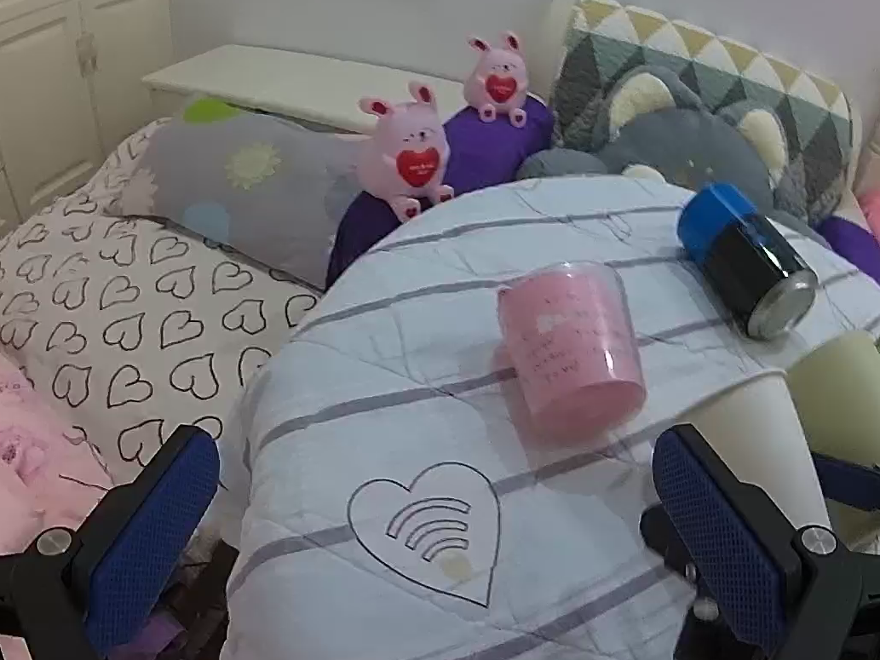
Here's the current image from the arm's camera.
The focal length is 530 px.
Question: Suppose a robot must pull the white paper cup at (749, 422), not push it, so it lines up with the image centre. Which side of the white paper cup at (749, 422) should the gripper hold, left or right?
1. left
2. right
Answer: 1. left

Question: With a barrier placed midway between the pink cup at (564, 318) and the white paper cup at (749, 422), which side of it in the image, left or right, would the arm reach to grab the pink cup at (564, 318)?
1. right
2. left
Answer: 2. left

